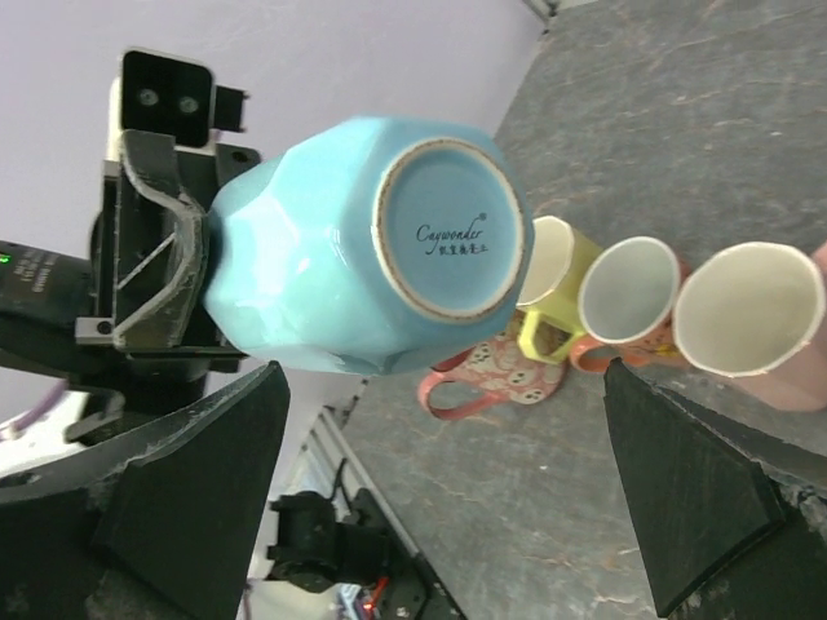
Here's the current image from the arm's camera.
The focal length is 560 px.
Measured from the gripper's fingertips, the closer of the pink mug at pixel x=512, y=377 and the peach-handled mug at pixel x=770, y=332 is the peach-handled mug.
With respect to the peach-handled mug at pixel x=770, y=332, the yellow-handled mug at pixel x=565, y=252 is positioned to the left in the frame.
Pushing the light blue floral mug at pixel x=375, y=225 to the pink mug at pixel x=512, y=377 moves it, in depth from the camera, farther
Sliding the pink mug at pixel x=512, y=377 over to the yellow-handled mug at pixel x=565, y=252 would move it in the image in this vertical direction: up.
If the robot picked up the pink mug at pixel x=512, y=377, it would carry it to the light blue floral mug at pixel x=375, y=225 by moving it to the left in the frame.
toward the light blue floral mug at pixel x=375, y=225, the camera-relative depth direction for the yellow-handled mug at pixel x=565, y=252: closer
